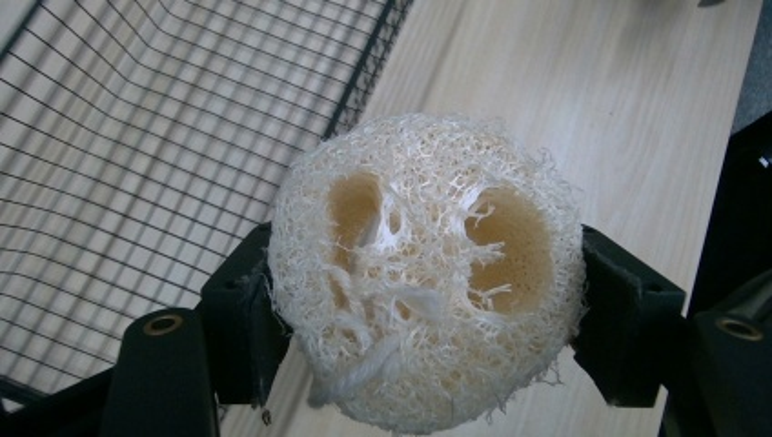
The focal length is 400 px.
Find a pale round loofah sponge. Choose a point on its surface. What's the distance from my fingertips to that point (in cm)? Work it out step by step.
Where the fingertips would meet: pixel (419, 245), depth ≈ 11.4 cm
Pale round loofah sponge: pixel (426, 264), depth ≈ 7.4 cm
Forward = object depth - fingertip depth = 7.4 - 11.4 = -4.0 cm
Right of the fingertips ≈ -0.2 cm
Down from the fingertips ≈ 0.1 cm
Distance = √(forward² + right² + down²) = √((-4.0)² + (-0.2)² + 0.1²) = 4.0 cm
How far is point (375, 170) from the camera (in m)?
0.078
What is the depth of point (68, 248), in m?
0.232
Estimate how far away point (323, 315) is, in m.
0.073
